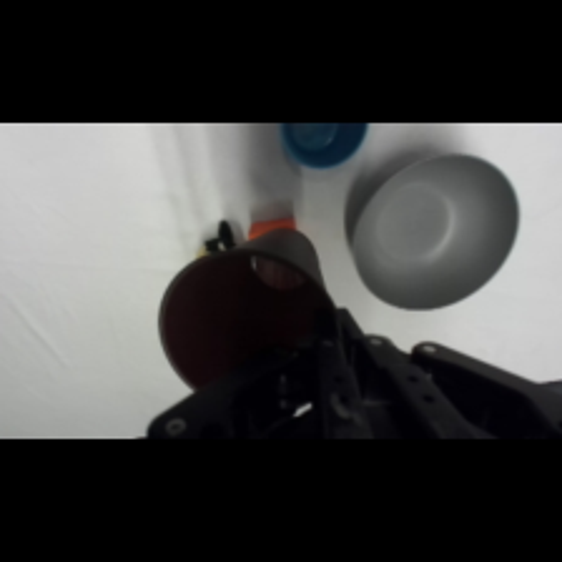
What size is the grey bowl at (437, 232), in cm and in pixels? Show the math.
Actual span ≈ 15.9 cm
Edge pixels: (387, 181), (485, 279)
Span in pixels = √((485 − 387)² + (279 − 181)²) = 139 px
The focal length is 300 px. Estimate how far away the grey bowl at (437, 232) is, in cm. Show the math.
Depth = focal length × actual span / span in pixels = 300 × 15.9 / 139 = 34.3 cm
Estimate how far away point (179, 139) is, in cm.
34.7
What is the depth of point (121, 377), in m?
0.476
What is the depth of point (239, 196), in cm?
37.0
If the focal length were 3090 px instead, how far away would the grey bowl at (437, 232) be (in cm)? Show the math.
Depth = focal length × actual span / span in pixels = 3090 × 15.9 / 139 = 353.5 cm
